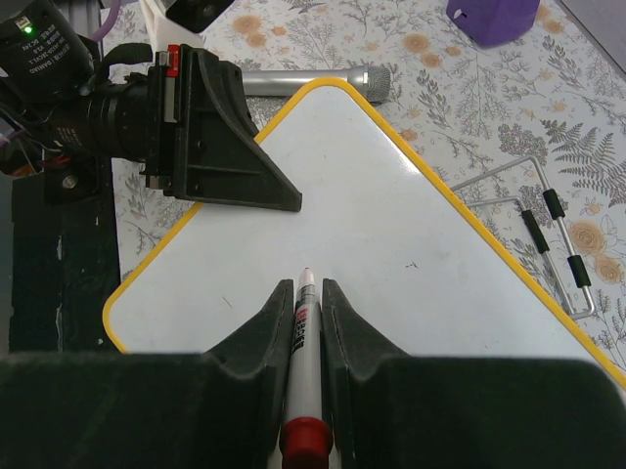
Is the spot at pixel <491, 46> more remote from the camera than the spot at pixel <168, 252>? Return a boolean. True
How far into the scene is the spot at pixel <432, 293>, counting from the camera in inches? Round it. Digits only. 10
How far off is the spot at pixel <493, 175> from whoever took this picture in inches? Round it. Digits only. 19
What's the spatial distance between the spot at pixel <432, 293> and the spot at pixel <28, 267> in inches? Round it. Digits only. 18
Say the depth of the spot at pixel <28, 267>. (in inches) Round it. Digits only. 17
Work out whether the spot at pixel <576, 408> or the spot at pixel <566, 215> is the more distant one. spot at pixel <566, 215>
